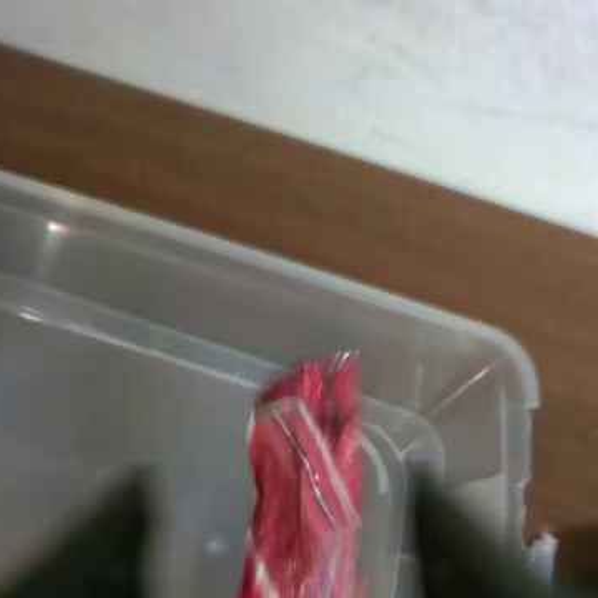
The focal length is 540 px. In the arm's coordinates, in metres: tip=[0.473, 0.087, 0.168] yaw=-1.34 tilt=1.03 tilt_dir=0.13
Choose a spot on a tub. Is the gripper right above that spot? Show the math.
Tub: pixel (0, 216)
Where the gripper would land: (214, 582)
Error right in the picture ≈ -0.112 m
Error up in the picture ≈ 0.138 m
Picture right, in the arm's axes = (cos(yaw), sin(yaw)) = (cos(-1.34), sin(-1.34)) = (0.229, -0.973)
Picture up, in the arm's axes = (-sin(yaw), cos(yaw)) = (0.973, 0.229)
Move = error right · picture right + error up · picture up = -0.112 · (0.229, -0.973) + 0.138 · (0.973, 0.229) = (0.109, 0.141) m
Goal = tip + move = (0.473, 0.087) + (0.109, 0.141) = (0.582, 0.228) m
Distance to move = √(0.109² + 0.141²) = 0.178 m
Lined up (within 0.02 m)? 0.178 ≥ 0.02, so no
